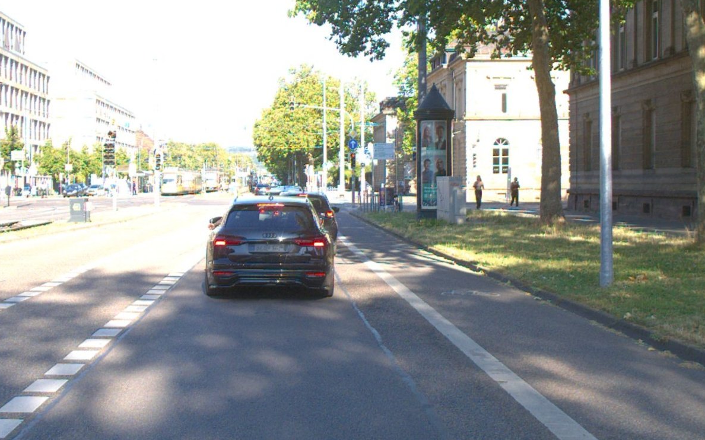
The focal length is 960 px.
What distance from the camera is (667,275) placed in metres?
14.7

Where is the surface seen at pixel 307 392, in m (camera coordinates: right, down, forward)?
(-0.35, 1.27, 7.43)

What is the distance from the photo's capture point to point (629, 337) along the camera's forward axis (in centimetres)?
1044

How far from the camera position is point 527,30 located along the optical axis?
30143 millimetres

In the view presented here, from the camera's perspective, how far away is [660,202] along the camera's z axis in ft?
115

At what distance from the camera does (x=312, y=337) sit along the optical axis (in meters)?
10.1

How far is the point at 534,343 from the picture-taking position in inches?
391

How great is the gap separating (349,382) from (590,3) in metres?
26.9

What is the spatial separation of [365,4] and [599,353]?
21.9 meters

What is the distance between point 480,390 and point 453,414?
2.60 ft

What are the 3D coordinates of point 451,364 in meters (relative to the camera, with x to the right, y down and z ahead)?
(0.90, 1.25, 8.80)

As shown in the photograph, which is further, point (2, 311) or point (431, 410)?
point (2, 311)

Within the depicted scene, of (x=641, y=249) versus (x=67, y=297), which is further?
(x=641, y=249)

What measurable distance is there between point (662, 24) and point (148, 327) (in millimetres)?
28906

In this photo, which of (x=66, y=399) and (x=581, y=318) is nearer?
(x=66, y=399)

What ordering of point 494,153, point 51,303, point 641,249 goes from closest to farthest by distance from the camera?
point 51,303 → point 641,249 → point 494,153

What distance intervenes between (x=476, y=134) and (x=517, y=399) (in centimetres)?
6651

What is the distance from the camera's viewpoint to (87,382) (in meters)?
7.59

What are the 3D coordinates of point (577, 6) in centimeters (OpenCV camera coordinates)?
(723, -655, 3109)

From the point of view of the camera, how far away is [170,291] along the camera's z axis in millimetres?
14457

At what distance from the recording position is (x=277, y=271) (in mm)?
13234

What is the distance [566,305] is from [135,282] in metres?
6.91

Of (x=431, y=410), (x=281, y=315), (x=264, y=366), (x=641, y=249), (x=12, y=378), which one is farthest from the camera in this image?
(x=641, y=249)
